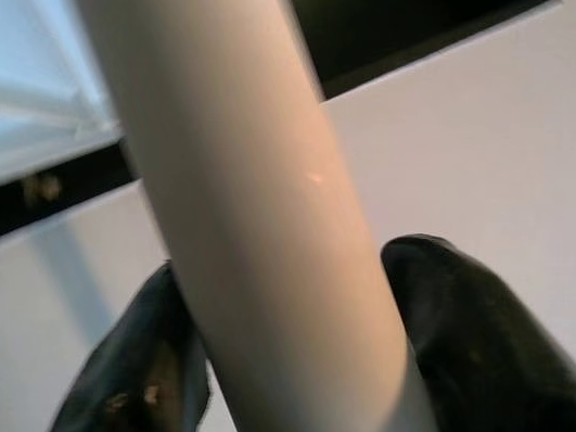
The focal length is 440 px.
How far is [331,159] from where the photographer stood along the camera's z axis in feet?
0.22

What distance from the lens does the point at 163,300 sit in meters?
0.07

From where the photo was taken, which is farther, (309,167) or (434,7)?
(434,7)

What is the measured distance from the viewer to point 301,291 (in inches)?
2.45

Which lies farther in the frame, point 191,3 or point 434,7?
point 434,7

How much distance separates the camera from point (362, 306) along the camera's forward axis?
0.216ft

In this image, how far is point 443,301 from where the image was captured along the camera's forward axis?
0.230 feet

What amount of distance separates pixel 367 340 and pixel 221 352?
0.02 m

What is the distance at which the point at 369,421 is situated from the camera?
0.06m

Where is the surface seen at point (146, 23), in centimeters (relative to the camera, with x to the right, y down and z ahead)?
(-2.0, -2.7, 6.1)

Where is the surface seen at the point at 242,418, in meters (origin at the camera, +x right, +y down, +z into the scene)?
(-0.007, 0.032, 0.069)

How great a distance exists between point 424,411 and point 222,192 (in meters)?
0.04

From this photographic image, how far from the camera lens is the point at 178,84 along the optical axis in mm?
62

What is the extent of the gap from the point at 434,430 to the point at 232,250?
0.134 feet

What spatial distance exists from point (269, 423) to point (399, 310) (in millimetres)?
29

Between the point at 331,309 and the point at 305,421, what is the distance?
0.02 meters

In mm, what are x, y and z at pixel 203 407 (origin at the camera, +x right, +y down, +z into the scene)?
(-15, 33, 76)

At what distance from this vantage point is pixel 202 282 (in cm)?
6.7

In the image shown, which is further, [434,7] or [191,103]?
[434,7]

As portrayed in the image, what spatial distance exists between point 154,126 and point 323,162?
1.01 inches

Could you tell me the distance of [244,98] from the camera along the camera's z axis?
0.204ft
